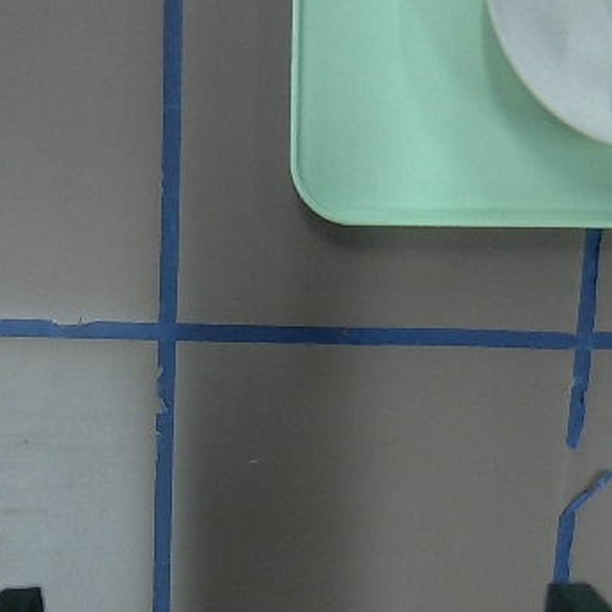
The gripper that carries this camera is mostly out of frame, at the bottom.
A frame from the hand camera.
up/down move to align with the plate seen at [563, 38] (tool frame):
6.8 inches up
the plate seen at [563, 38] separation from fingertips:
15.7 inches
